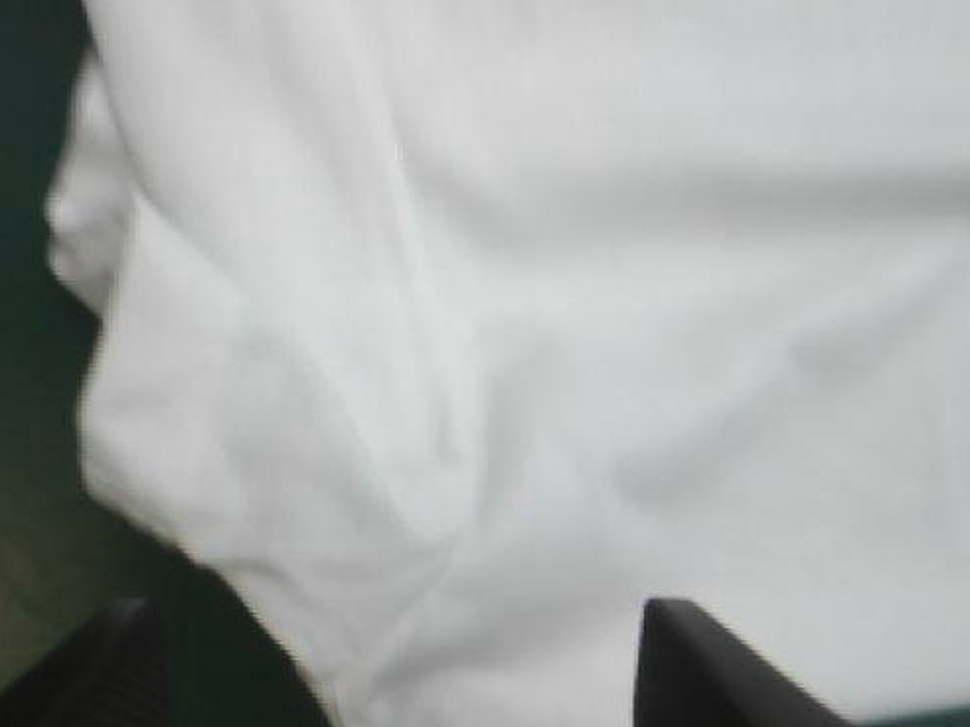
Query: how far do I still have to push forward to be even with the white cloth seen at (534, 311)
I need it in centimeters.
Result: approx. 11.1 cm
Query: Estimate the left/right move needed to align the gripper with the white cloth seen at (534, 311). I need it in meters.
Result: right 0.029 m
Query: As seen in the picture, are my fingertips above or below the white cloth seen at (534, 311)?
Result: below
